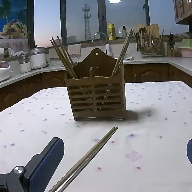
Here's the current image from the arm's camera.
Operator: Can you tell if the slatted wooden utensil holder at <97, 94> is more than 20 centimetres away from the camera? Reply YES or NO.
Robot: YES
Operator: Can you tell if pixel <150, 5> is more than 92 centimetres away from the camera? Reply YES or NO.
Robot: YES
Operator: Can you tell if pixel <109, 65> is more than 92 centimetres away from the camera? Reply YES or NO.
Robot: NO
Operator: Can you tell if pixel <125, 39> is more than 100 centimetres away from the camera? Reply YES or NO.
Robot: YES
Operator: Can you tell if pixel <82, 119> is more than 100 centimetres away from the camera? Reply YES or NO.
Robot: NO
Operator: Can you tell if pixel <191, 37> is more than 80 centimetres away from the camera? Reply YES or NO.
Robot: YES
